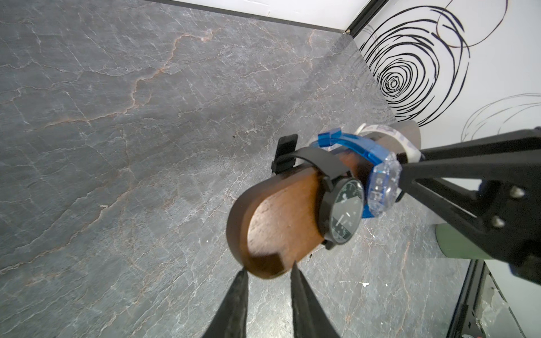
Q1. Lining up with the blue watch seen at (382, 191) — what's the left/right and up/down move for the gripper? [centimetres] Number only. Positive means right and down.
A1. +7.7, -1.8

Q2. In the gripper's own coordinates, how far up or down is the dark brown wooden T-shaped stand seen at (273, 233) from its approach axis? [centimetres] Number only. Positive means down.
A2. -1.8

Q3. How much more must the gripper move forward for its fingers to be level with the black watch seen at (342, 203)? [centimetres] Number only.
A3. 2.9

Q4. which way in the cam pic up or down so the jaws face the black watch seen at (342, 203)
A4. up

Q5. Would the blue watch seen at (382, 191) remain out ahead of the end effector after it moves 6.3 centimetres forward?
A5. no

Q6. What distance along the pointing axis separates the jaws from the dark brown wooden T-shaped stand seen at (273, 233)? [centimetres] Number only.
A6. 1.0

